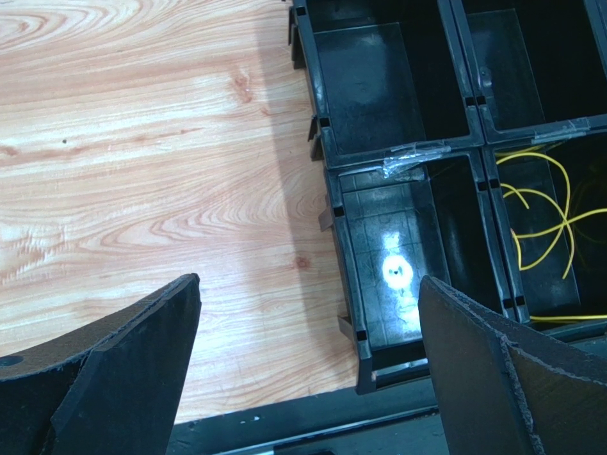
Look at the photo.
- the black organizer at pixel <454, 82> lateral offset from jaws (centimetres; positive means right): +10.8
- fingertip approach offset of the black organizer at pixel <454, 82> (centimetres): 21.0
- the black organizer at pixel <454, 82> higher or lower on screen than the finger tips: higher
